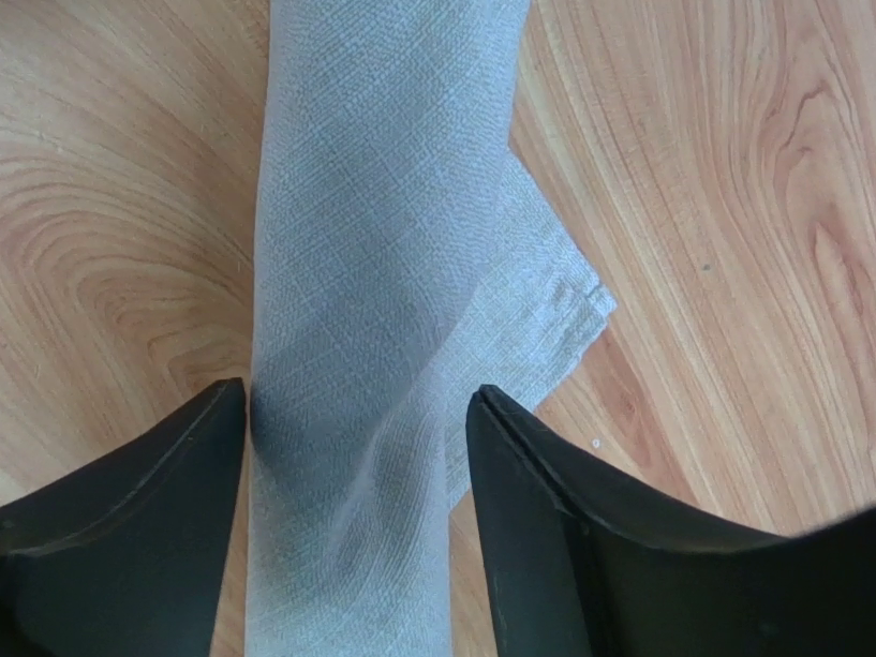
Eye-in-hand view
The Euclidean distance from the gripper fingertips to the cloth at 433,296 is 3 cm.
